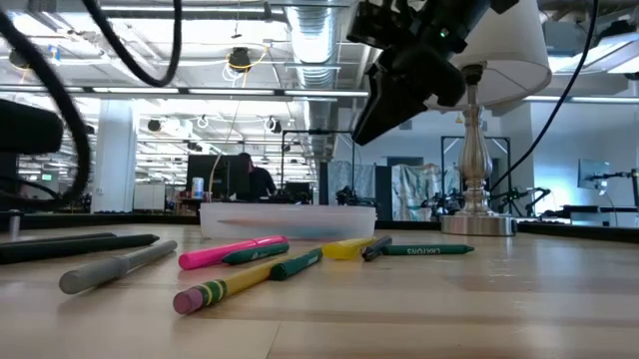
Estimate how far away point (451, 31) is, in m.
0.322
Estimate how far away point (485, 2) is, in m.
0.321
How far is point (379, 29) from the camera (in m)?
0.311
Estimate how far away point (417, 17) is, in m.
0.321
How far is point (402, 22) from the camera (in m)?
0.312
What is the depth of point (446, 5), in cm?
31.9
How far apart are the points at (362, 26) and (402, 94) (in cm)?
7.7
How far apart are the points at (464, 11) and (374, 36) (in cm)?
9.0
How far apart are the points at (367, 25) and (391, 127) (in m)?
0.103
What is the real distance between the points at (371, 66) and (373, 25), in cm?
10.3
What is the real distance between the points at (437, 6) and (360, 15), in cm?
8.1
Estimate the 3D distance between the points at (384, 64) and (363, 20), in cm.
9.9
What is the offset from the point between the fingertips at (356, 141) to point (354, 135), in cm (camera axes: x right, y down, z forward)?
-0.1, -0.8, 0.9
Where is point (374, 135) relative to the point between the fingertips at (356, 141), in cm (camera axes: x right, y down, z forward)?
1.7, -0.4, -2.0
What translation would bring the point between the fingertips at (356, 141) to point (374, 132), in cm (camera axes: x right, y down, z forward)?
1.7, -0.7, -2.2
